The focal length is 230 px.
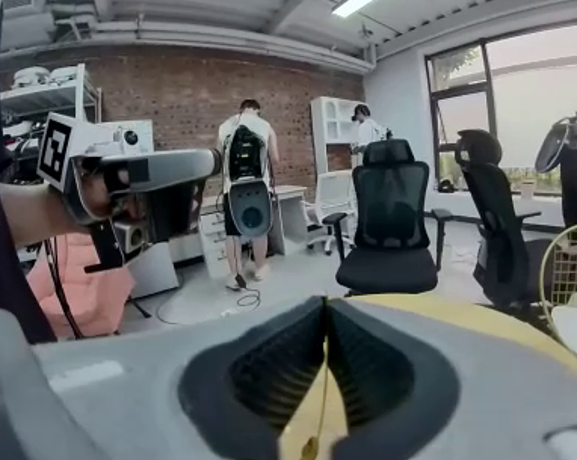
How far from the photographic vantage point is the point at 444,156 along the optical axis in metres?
3.105

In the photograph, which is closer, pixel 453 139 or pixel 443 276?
pixel 443 276

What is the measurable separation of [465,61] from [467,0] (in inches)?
37.12

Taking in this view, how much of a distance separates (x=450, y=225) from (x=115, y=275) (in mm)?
3815

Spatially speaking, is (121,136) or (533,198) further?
(533,198)

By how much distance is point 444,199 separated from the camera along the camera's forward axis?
3037mm

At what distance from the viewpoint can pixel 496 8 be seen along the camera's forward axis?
1.294m

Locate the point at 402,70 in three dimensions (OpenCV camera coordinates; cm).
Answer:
(192.4, -271.5, 298.7)

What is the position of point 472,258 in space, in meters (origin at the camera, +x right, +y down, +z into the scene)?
(1.858, 0.373, 1.935)

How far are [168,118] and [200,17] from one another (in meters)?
1.423

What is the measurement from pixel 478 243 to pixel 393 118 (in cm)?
259.6

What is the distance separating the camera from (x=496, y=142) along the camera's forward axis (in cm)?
60.9

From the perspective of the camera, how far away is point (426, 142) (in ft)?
10.226

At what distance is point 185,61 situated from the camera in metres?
2.298

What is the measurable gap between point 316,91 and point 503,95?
2944mm

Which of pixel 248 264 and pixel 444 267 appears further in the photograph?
pixel 248 264

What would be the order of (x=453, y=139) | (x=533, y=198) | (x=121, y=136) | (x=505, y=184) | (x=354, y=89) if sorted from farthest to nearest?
(x=354, y=89), (x=453, y=139), (x=533, y=198), (x=121, y=136), (x=505, y=184)

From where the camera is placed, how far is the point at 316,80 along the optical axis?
328.1cm

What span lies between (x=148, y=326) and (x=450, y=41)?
16.370 feet

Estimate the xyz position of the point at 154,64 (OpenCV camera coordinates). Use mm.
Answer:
(-1690, -1886, 2137)

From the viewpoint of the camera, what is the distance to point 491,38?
5.676 ft

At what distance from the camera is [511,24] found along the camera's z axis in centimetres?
135.1

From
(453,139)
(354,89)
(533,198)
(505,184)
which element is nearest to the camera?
(505,184)
